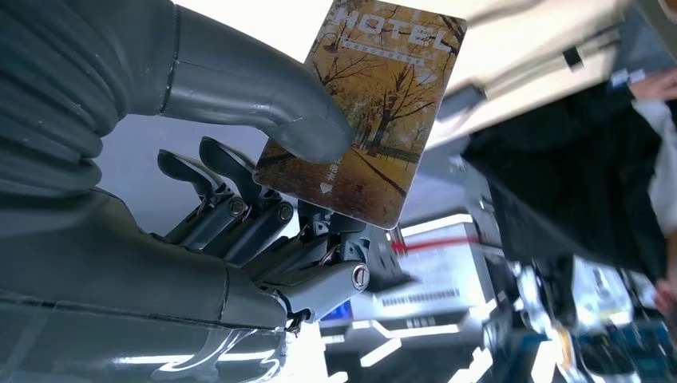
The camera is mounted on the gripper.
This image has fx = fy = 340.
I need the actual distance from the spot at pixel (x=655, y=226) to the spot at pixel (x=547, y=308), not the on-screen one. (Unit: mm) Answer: around 1264 mm
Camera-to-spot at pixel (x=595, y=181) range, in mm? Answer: around 666 mm
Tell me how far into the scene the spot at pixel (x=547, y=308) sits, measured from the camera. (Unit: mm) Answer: around 1701 mm
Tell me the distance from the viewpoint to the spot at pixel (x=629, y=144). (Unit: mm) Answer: around 653 mm
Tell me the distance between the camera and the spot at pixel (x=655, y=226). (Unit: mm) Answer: around 634 mm
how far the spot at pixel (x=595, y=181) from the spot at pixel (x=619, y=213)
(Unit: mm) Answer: around 73 mm
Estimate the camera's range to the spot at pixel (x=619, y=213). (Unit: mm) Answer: around 652 mm
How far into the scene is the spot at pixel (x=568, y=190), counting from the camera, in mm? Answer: around 685 mm
